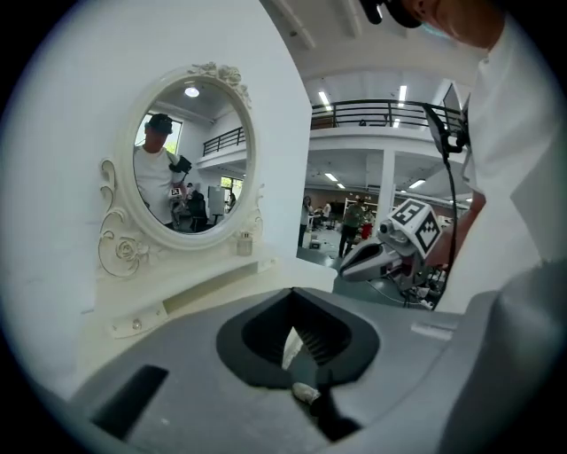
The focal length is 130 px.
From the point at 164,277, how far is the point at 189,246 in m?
0.130

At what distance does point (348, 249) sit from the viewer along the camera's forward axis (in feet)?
11.246

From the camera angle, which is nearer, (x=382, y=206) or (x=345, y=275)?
(x=345, y=275)

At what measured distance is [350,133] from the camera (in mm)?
2300

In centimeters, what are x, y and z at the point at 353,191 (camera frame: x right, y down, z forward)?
(272.1, -134.0, 488.5)

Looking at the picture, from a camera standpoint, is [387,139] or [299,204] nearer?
[299,204]

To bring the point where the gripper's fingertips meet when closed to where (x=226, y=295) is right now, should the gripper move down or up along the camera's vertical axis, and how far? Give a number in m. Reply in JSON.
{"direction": "down", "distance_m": 0.196}

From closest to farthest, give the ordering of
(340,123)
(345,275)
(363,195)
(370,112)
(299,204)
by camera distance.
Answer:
(345,275) → (299,204) → (370,112) → (340,123) → (363,195)

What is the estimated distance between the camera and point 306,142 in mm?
1072

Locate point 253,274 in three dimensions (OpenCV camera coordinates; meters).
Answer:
(-0.145, 0.226, 0.588)

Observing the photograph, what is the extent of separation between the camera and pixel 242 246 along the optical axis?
55.4 cm

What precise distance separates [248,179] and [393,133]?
9.692ft

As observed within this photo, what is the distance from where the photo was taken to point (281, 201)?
0.895 m

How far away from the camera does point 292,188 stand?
1.014 m

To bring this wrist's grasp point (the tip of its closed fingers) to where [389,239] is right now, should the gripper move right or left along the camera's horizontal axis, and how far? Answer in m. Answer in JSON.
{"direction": "right", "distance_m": 0.184}

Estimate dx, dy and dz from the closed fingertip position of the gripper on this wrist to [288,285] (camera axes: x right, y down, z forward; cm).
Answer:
(0.5, 20.3, 42.8)

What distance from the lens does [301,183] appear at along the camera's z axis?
1.151 meters

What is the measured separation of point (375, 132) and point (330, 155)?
129.4 centimetres

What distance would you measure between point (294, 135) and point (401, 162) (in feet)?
10.169

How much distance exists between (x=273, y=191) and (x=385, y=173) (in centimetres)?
250.4

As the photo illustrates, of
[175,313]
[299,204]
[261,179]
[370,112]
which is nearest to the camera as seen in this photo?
[175,313]

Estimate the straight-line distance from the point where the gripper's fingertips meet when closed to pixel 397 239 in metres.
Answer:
0.207

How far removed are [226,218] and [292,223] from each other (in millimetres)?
670

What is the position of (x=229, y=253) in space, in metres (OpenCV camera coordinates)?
(-0.247, 0.123, 0.564)

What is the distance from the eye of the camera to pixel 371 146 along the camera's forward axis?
2.169m

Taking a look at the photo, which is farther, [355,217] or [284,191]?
[355,217]

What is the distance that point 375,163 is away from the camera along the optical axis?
2.921 m
